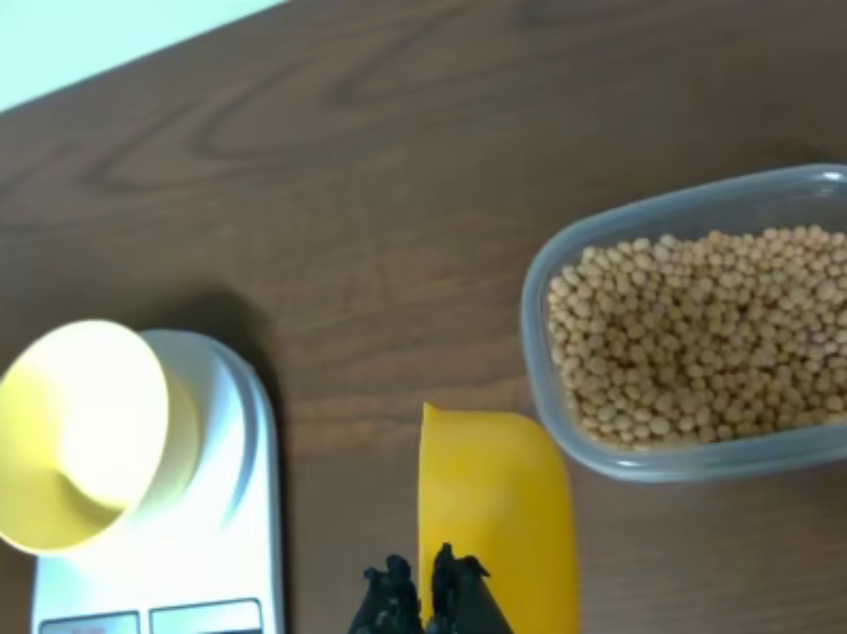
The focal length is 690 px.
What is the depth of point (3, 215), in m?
0.54
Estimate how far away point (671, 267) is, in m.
0.31
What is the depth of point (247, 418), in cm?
37.2
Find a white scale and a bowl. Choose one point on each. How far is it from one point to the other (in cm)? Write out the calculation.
White scale: pixel (160, 609), depth ≈ 36.7 cm
Bowl: pixel (841, 198), depth ≈ 28.4 cm
Gap across the image ≈ 36.9 cm
Depth gap = 36.7 - 28.4 = 8.3 cm
Total distance = √(gap across the image² + depth gap²) = √(36.9² + 8.3²) = 37.8 cm
